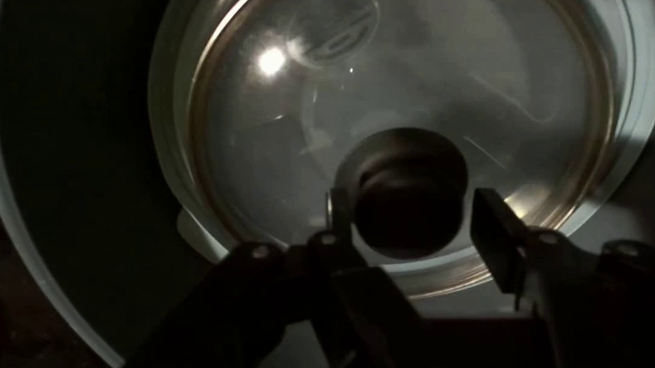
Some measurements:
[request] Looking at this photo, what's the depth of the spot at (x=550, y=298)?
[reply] Looks like 9.3 cm.
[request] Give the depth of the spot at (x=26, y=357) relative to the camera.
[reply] Maybe 34.8 cm.
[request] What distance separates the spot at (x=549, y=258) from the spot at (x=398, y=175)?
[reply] Looks like 5.9 cm.
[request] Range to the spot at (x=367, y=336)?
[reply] Maybe 8.3 cm.
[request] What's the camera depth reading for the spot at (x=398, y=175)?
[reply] 15.9 cm.
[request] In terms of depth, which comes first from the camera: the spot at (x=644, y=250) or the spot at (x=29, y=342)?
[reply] The spot at (x=644, y=250) is nearer.
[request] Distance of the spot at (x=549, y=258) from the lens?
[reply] Roughly 11.5 cm from the viewpoint.
